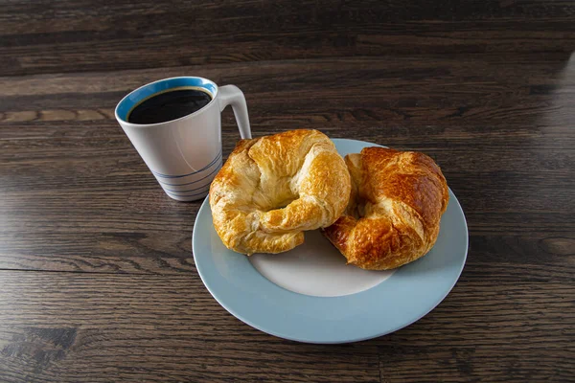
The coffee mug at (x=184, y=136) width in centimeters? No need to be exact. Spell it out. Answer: ten centimetres
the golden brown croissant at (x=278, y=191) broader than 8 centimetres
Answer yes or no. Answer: yes
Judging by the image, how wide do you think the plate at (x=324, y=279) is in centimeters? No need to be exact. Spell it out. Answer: nineteen centimetres
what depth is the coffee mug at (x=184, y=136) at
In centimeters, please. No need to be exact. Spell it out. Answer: forty-one centimetres
